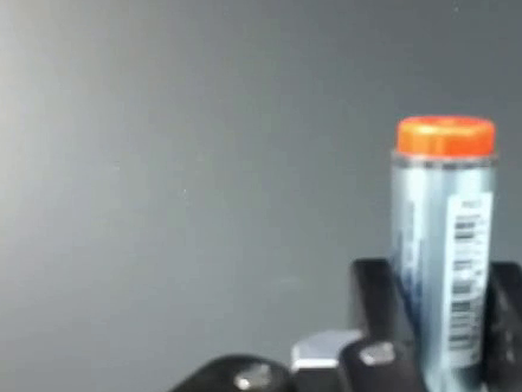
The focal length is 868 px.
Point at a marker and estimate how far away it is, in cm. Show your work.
Pixel: (446, 246)
Endpoints: (397, 277), (486, 283)
Apparent size = sqrt((486 - 397)**2 + (283 - 277)**2) = 89 px
True size ~ 1.6 cm
Depth = focal length * true size / apparent size = 868 * 1.6 / 89 = 15.6 cm
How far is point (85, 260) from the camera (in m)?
0.33
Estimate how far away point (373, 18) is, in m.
0.37
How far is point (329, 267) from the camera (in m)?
0.33
